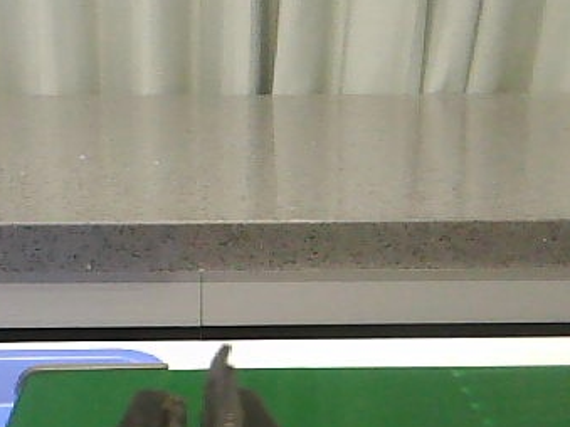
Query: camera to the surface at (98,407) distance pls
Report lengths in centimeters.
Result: Estimated at 39.3 centimeters.
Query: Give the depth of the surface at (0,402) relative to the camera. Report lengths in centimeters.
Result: 51.2 centimeters from the camera.
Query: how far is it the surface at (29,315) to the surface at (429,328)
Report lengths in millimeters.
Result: Estimated: 305 millimeters.
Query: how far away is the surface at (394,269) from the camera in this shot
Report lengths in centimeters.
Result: The camera is 62.1 centimeters from the surface at (394,269).
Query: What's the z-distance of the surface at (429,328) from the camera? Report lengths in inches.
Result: Roughly 25.2 inches.
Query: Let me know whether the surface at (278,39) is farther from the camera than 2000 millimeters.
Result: no
